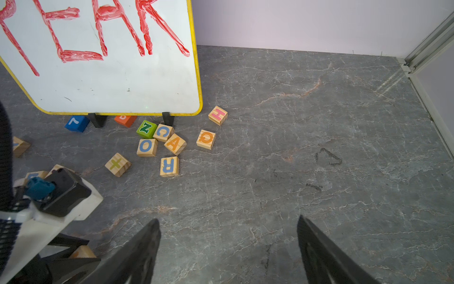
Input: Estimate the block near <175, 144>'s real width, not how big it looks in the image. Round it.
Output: To grasp the block near <175, 144>, the gripper must open about 3 centimeters.
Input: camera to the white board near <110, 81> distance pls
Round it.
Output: The distance between the lens and the white board near <110, 81> is 29 centimeters.
